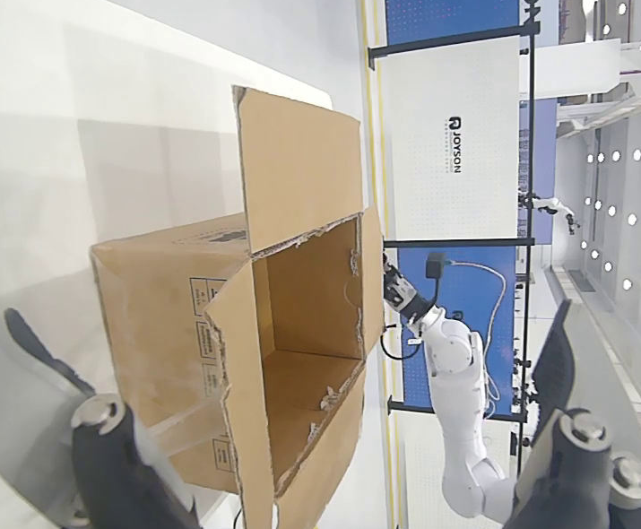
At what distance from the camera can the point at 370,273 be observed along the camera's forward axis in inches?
25.56

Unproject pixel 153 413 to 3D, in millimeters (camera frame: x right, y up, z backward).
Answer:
(-156, -140, -404)

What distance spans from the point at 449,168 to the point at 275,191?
3038 mm

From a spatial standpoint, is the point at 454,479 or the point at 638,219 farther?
the point at 638,219

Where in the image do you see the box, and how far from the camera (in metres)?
(165, 311), 0.369 metres

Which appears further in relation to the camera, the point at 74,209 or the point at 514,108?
the point at 514,108

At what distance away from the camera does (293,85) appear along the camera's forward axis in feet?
2.451

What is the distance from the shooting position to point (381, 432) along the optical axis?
3.733m

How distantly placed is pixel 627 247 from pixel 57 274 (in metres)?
8.147

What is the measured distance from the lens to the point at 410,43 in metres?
3.115

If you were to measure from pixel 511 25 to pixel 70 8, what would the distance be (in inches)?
125.33

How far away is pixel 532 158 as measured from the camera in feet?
9.698

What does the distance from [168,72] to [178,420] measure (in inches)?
14.13

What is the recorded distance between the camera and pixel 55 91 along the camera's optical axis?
358 millimetres

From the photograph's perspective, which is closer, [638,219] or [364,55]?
[364,55]

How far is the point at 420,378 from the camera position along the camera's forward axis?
3.696 meters

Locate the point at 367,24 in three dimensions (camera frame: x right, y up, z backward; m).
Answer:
(0.344, 1.767, -3.207)

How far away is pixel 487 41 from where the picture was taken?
289.2 cm
